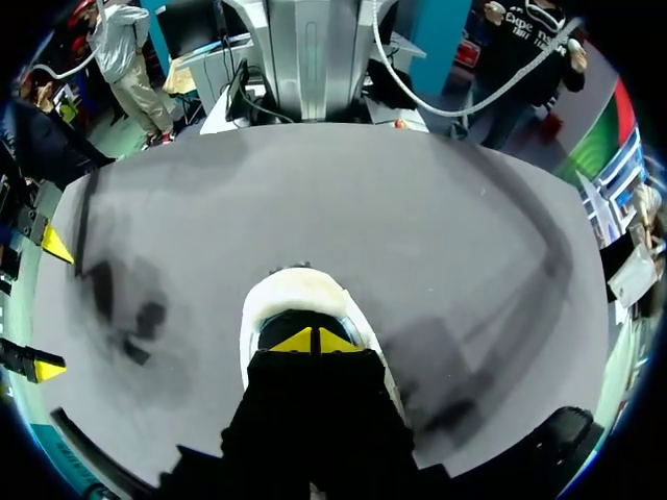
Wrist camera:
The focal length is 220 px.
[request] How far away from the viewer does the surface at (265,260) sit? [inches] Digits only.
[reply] 8.8
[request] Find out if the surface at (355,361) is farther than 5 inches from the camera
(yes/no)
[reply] no
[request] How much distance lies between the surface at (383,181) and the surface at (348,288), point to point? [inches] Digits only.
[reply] 5.7
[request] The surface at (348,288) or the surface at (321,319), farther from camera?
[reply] surface at (348,288)
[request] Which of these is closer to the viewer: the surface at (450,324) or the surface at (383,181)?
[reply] surface at (450,324)
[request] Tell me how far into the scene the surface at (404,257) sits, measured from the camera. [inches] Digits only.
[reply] 9.0
